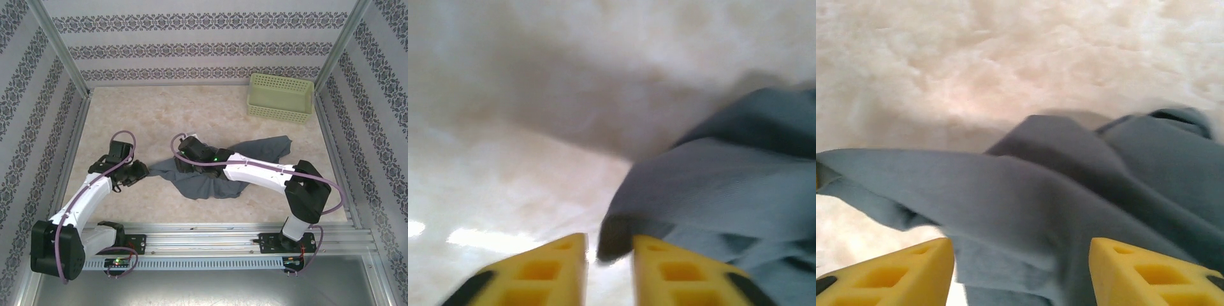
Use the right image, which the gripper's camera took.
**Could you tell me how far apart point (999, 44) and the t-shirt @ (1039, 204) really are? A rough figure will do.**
approximately 19 centimetres

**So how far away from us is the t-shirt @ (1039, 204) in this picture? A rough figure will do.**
approximately 16 centimetres

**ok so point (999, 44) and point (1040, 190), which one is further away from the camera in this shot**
point (999, 44)

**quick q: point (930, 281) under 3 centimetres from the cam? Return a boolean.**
false

